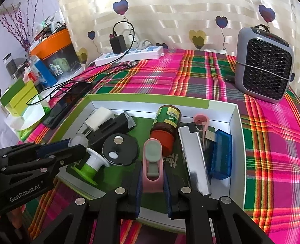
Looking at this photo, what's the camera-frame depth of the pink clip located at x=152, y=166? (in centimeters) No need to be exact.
11 cm
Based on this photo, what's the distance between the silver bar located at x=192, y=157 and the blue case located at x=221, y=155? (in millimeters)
31 mm
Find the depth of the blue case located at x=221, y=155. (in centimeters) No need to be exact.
12 cm
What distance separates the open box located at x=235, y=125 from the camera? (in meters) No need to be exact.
0.13 m
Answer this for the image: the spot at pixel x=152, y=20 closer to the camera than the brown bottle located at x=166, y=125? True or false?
False
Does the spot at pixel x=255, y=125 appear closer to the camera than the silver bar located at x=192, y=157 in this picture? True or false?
False
